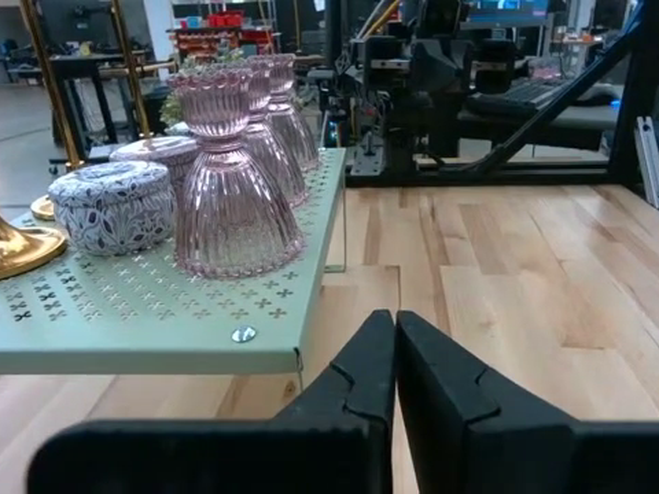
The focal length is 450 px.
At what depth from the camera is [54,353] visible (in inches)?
6.68

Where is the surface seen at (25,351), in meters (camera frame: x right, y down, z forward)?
(-0.113, 0.039, 0.171)

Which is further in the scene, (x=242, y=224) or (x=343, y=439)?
(x=242, y=224)

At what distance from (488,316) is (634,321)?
4.50 inches

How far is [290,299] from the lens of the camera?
190 mm

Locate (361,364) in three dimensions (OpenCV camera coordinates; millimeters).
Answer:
(6, 20, 75)

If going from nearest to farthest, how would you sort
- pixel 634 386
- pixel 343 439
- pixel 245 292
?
pixel 343 439
pixel 245 292
pixel 634 386

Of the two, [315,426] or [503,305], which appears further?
[503,305]

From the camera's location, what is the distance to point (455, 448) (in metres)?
0.061

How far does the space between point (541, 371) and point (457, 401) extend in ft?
0.924

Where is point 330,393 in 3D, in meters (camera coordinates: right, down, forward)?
(0.000, 0.021, 0.065)

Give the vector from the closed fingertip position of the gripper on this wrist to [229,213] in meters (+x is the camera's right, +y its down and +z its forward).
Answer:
(-0.063, -0.036, 0.106)

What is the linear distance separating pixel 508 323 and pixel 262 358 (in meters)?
0.251

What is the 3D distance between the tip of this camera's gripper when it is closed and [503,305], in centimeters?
29.3

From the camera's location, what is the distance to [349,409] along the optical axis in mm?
60

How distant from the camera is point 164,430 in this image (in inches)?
1.40

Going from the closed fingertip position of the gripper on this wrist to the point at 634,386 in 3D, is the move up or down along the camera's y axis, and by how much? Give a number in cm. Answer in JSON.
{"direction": "down", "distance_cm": 7.3}

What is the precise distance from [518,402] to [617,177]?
75.3 cm

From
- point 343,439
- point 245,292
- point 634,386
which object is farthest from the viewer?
point 634,386

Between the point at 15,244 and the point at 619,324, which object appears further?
the point at 619,324

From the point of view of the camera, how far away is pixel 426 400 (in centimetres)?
7.5

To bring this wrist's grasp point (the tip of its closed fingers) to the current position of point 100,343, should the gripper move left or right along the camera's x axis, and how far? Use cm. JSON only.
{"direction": "left", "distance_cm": 10.4}

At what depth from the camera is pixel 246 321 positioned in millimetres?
180

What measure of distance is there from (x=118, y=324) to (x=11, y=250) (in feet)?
0.280

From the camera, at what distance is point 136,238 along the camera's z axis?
240 mm

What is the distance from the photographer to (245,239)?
21.2cm

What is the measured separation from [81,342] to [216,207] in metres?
0.080
